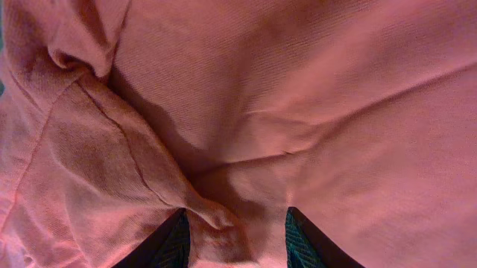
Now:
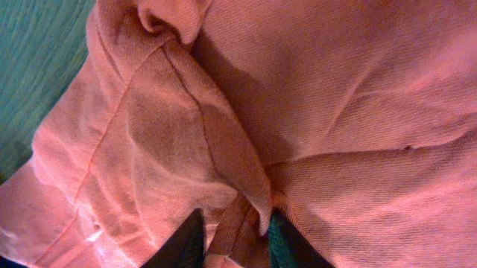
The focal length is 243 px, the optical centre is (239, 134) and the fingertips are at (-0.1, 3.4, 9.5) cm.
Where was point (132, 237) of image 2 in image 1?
[66, 264]
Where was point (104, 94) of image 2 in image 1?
[26, 124]
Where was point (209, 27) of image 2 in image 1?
[120, 62]
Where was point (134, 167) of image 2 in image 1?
[65, 191]
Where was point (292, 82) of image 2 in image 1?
[194, 106]
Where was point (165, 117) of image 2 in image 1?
[91, 142]
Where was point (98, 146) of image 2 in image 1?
[23, 175]
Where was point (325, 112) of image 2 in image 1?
[221, 129]
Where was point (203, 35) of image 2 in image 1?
[115, 69]
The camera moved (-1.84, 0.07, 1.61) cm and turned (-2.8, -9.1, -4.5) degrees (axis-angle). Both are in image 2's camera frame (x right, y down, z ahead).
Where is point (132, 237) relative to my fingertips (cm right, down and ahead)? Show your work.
In image 1: (66, 264)
Lens distortion: small
Without the rotation = (66, 264) rotated by (2.8, 9.1, 4.5) degrees = (114, 227)
Disparity in x = 114 − 132 = -18 px
Pixels from centre = 114 − 239 = -125 px
Depth = (focal length × move right − pixels from centre × move ahead) ÷ disparity = (243 × (-1.84) − (-125) × 1.61) ÷ (-18) = (-447.12 − (-201.25)) ÷ (-18) = -245.87 ÷ (-18) = 13.7 cm
Right of the camera = (x − centre x) × depth ÷ focal length = (132 − 239) × 13.7 ÷ 243 = -6.0 cm
Down from the camera = (y − centre y) × depth ÷ focal length = (237 − 134) × 13.7 ÷ 243 = 5.8 cm
Offset = (right, down, depth) − fingertips = (-6.0, 5.8, 13.7) − (-0.1, 3.4, 9.5) = (-5.9, 2.4, 4.2) cm
Would the fingertips close on that exact spot? no
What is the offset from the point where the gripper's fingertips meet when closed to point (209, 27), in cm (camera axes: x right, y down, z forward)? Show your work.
In image 1: (120, 62)
Lens distortion: small
Without the rotation = (120, 62) rotated by (2.8, 9.1, 4.5) degrees = (169, 46)
Disparity in x = 169 − 209 = -40 px
Pixels from centre = 169 − 239 = -70 px
Depth = (focal length × move right − pixels from centre × move ahead) ÷ disparity = (243 × (-1.84) − (-70) × 1.61) ÷ (-40) = (-447.12 − (-112.7)) ÷ (-40) = -334.42 ÷ (-40) = 8.4 cm
Right of the camera = (x − centre x) × depth ÷ focal length = (209 − 239) × 8.4 ÷ 243 = -1.0 cm
Down from the camera = (y − centre y) × depth ÷ focal length = (27 − 134) × 8.4 ÷ 243 = -3.7 cm
Offset = (right, down, depth) − fingertips = (-1.0, -3.7, 8.4) − (-0.1, 3.4, 9.5) = (-0.9, -7.1, -1.1) cm
Would the fingertips close on that exact spot? no
